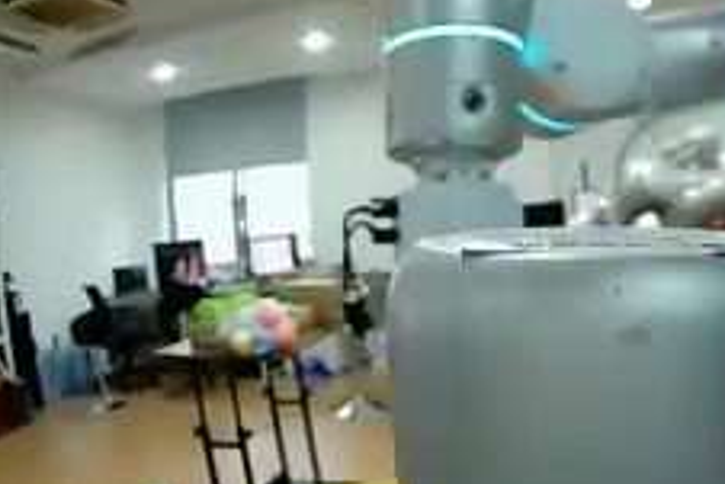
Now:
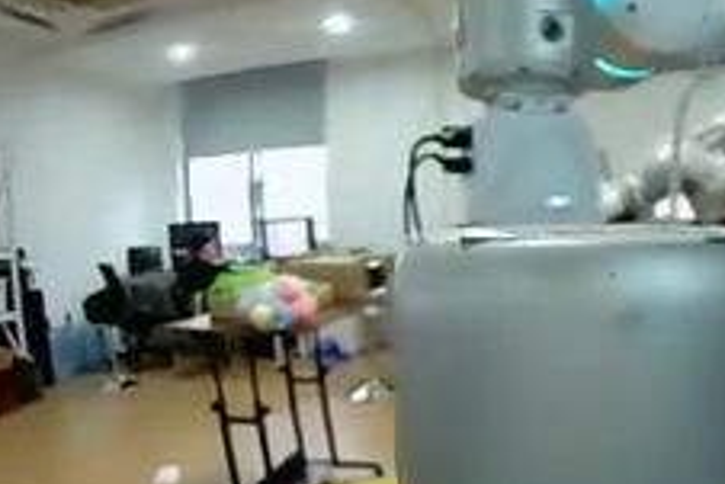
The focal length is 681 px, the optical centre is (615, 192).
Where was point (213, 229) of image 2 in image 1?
[197, 248]
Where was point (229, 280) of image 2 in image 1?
[210, 305]
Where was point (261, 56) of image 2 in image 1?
[241, 74]
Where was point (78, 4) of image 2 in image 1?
[59, 27]
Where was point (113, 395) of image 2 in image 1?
[101, 418]
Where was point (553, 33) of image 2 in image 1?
[475, 104]
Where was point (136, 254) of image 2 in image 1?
[121, 275]
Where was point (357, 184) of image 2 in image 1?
[339, 201]
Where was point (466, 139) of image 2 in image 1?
[393, 209]
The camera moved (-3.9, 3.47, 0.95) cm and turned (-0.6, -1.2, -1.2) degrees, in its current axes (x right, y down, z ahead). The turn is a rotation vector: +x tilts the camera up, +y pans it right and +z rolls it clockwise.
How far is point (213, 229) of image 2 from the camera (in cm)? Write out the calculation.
In image 1: (197, 248)
Lens distortion: too large to triangulate
Estimated depth ≈ 487.0 cm
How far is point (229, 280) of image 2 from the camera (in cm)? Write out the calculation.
In image 1: (210, 305)
Lens distortion: too large to triangulate
Estimated depth ≈ 205.1 cm
